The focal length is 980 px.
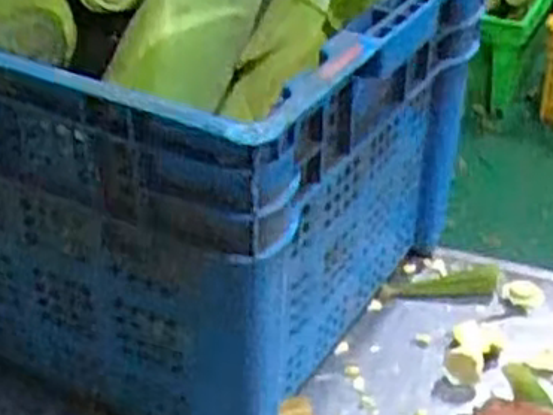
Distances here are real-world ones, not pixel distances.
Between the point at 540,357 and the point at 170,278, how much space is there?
362mm

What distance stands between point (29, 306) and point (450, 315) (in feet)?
1.221

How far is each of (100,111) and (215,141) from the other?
0.267ft

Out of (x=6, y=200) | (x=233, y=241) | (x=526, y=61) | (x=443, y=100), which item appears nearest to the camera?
(x=233, y=241)

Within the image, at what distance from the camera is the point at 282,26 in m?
0.665

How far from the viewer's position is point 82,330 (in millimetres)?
724

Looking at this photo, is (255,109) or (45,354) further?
(45,354)

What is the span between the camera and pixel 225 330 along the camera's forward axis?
660 mm

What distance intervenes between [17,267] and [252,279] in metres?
0.212

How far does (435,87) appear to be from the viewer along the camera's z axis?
83.6 cm

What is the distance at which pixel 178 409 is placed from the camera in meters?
0.729

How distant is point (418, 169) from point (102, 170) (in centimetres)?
35.3

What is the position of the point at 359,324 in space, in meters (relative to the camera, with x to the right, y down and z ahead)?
(0.074, 0.103, 0.873)

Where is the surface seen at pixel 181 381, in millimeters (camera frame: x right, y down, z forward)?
(-69, 125, 709)

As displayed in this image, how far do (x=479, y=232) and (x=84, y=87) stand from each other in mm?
1882

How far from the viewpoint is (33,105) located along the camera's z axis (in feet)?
2.008

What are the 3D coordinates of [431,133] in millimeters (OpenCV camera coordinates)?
(141, -67, 891)

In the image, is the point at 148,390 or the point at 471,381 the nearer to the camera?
the point at 148,390

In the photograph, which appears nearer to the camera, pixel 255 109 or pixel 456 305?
pixel 255 109

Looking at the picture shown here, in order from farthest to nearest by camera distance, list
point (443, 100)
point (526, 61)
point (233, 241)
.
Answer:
point (526, 61), point (443, 100), point (233, 241)

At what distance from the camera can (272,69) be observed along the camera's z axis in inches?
25.31

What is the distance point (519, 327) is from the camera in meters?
0.869

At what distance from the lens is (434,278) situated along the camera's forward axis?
92.1 cm
